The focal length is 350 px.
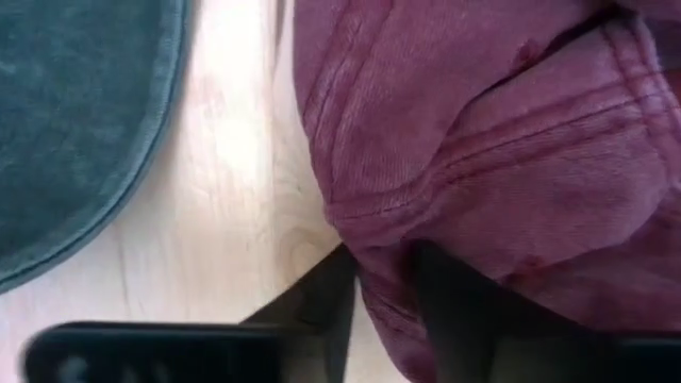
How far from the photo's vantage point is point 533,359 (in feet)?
0.153

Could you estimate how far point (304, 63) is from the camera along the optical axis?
4.12 inches

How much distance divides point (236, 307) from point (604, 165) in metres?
0.128

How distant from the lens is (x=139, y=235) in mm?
112

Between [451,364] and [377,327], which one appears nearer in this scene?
[451,364]

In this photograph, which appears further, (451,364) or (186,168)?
(186,168)

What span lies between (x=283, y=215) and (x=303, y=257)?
1.6 cm

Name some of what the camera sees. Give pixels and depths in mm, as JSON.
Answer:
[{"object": "cloth", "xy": [384, 303], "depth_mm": 112}]

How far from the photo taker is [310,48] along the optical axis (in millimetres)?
104

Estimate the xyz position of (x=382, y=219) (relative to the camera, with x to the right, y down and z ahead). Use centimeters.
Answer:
(1.2, 0.8, 10.6)

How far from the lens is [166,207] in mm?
111

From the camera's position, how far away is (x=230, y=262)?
0.376ft

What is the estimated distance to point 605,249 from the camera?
0.379ft

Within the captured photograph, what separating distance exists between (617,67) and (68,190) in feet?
0.551

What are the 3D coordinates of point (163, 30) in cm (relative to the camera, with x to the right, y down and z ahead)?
(-5.3, -4.8, 10.0)

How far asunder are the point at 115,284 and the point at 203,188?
4.4cm

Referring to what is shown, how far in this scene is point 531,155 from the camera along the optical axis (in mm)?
109

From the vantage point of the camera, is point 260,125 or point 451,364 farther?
point 260,125
